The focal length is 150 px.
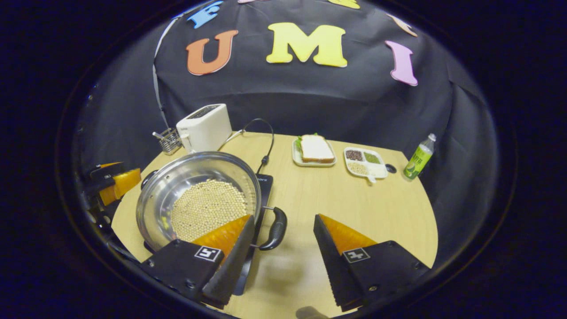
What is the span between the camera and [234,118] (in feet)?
2.218

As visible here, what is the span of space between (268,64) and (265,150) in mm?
438

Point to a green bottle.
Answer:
(419, 157)

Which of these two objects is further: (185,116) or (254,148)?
(185,116)

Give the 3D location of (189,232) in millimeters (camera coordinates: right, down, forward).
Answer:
(-170, 142, 183)

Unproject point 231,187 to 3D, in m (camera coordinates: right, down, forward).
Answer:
(-0.108, 0.057, 0.270)

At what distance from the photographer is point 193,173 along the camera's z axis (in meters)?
0.279

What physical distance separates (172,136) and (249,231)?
22.76 inches

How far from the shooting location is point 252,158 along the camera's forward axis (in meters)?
0.483

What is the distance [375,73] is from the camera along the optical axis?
16.29 inches

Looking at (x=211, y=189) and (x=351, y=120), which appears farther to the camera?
(x=351, y=120)

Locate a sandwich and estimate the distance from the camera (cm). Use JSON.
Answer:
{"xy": [314, 149], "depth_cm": 46.9}

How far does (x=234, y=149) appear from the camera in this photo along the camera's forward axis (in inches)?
20.48

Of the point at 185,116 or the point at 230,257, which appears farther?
the point at 185,116

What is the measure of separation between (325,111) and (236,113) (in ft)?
1.445

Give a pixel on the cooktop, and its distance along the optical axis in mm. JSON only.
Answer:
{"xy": [265, 184], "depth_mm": 327}

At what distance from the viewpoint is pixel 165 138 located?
428 millimetres

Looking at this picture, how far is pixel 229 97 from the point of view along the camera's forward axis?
0.598m

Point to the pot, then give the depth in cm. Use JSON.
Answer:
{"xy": [174, 177], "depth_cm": 25.5}

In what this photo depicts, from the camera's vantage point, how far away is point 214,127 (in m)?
0.456

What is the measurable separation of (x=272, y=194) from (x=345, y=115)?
0.530 metres
